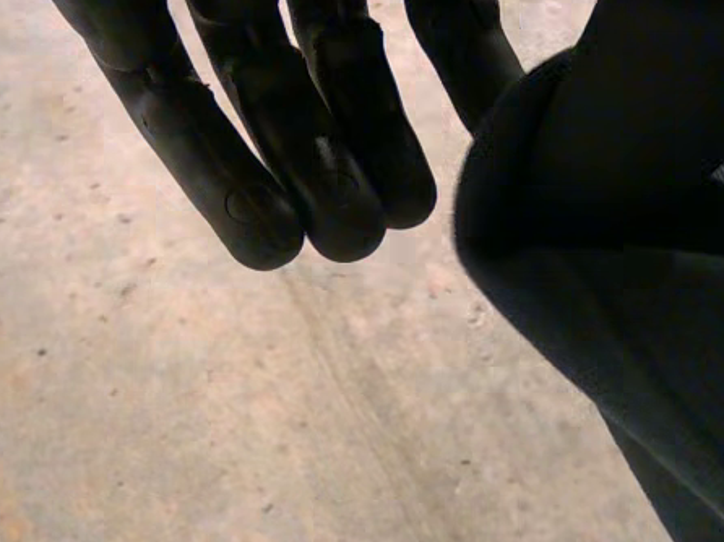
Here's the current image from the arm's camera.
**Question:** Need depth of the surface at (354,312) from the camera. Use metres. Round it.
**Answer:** 0.76 metres.

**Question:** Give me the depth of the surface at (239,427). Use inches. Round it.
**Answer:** 27 inches.

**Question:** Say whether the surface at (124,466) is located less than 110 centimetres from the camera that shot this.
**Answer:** Yes.

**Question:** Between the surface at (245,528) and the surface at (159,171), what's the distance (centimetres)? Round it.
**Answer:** 43 centimetres.

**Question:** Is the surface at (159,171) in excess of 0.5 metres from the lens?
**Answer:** Yes.

